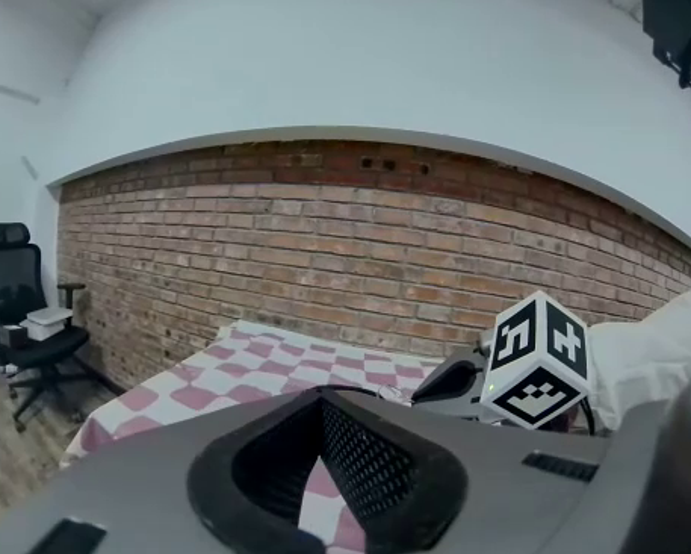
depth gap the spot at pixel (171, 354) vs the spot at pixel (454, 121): 0.333m
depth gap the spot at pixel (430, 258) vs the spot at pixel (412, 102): 0.179m
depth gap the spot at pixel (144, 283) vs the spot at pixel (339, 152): 0.139m
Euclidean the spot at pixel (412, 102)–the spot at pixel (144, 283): 1.338m
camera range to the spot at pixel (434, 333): 0.760m
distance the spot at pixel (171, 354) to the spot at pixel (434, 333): 1.167m
